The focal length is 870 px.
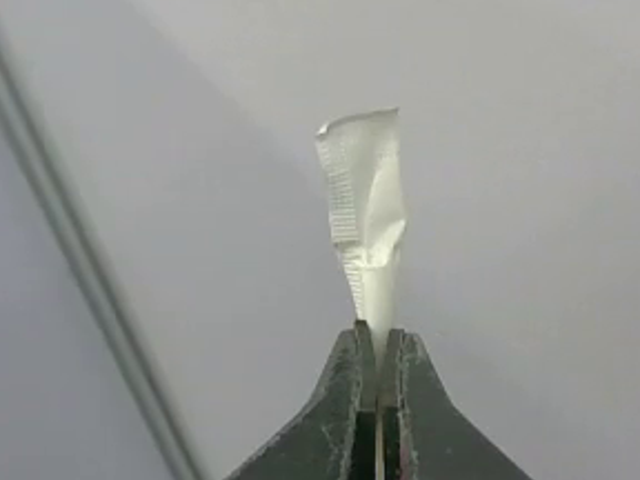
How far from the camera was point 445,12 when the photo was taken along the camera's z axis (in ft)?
1.70

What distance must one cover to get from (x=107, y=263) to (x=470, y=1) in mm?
538

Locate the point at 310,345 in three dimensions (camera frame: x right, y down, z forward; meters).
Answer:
(-0.007, 0.092, 0.762)

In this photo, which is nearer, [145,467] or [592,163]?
[592,163]

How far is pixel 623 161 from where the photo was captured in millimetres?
487

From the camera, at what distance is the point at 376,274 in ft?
0.52

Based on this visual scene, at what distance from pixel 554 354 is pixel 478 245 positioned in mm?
92

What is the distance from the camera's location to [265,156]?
2.252ft

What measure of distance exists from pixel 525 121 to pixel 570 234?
3.06 inches

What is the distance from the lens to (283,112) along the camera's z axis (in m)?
0.65

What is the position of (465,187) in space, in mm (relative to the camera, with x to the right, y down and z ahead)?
(97, -35, 573)

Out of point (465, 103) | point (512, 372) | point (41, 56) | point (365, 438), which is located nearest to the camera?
point (365, 438)

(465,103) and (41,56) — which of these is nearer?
(465,103)

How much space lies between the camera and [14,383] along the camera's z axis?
2.884 ft

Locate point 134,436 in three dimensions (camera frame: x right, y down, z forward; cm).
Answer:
(-20.1, 21.5, 97.2)

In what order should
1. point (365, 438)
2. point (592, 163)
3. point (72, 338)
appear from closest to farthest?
1. point (365, 438)
2. point (592, 163)
3. point (72, 338)

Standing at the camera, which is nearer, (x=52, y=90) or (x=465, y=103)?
(x=465, y=103)

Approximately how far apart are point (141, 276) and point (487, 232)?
42.7 centimetres

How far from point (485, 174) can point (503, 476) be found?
0.48 meters

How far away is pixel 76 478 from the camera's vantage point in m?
0.92

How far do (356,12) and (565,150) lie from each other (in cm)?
16.3

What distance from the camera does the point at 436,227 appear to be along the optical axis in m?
0.60

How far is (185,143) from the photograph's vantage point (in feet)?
2.44
